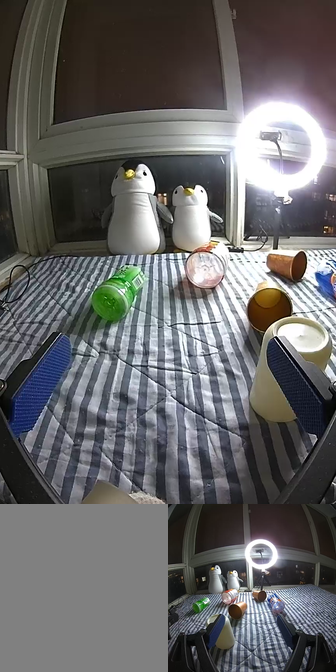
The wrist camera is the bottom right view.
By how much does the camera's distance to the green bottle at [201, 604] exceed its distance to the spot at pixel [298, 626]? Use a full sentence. With the spot at pixel [298, 626] set to zero depth, the green bottle at [201, 604] sits at 5.7in.
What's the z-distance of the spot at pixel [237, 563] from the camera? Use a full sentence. By my estimate, the spot at pixel [237, 563] is 31.2in from the camera.
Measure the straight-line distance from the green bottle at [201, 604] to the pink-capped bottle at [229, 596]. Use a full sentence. A string stretched from the green bottle at [201, 604] to the pink-capped bottle at [229, 596] would measure 7.4in.
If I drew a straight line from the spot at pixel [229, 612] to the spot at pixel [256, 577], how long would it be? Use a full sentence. The 3D distance between the spot at pixel [229, 612] and the spot at pixel [256, 577] comes to 20.9in.
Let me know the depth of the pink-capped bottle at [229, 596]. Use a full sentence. The pink-capped bottle at [229, 596] lies at roughly 18.8in from the camera.
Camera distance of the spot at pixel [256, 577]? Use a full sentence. The spot at pixel [256, 577] sits 32.0in from the camera.
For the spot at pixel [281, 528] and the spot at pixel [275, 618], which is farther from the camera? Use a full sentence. Out of the spot at pixel [281, 528] and the spot at pixel [275, 618], the one further from the camera is the spot at pixel [281, 528].
